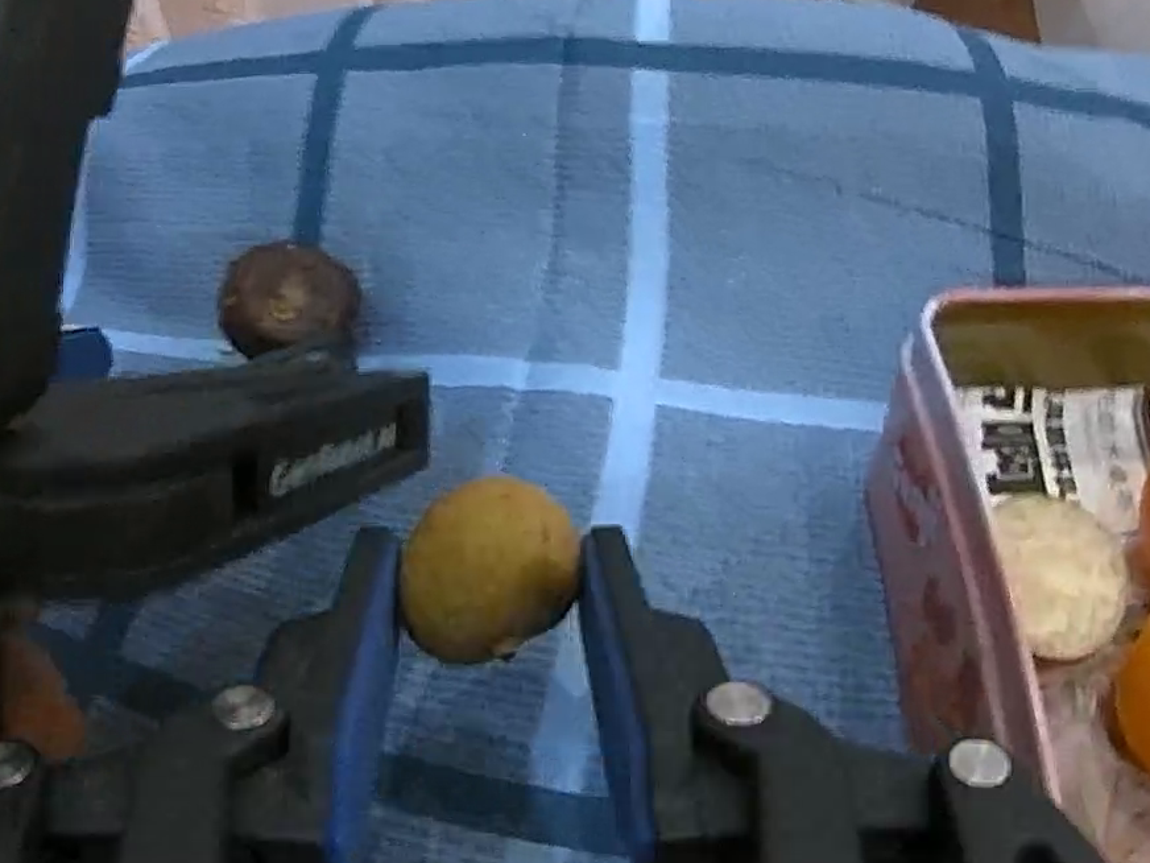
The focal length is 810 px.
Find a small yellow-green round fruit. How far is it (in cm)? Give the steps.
Pixel: (495, 545)
Endpoints: (489, 477), (489, 659)
Apparent span = 659 - 477 = 182 px
Real span ~ 2.6 cm
Distance from the camera = focal length * real span / apparent span = 810 * 2.6 / 182 = 11.6 cm
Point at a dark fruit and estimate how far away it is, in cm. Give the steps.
Pixel: (282, 296)
Endpoints: (221, 304), (359, 290)
Apparent span = sqrt((359 - 221)**2 + (304 - 290)**2) = 139 px
Real span ~ 3.8 cm
Distance from the camera = focal length * real span / apparent span = 810 * 3.8 / 139 = 22.1 cm
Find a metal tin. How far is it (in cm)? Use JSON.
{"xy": [964, 665], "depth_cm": 10.1}
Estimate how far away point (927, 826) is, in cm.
5.8
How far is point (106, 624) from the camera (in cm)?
16.4
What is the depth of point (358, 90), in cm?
24.8
